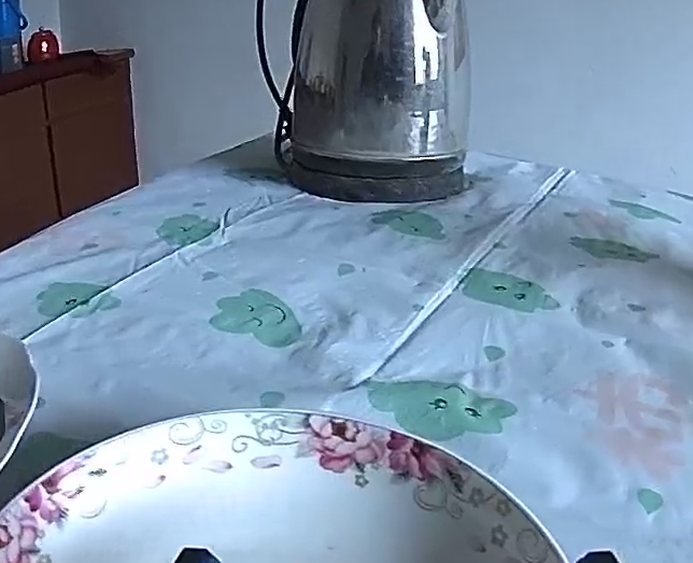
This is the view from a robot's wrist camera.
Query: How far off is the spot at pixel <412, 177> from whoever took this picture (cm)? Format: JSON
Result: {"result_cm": 53.9}
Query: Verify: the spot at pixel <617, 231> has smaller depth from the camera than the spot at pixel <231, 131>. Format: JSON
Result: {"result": true}
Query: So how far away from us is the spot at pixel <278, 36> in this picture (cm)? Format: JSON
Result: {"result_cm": 197.5}
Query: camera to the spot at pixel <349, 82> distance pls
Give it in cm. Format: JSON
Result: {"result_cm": 53.3}
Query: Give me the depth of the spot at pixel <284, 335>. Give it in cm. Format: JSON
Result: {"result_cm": 34.2}
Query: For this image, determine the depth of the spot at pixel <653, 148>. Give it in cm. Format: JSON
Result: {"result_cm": 156.7}
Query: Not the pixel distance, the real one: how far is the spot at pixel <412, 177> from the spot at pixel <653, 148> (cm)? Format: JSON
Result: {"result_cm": 129.3}
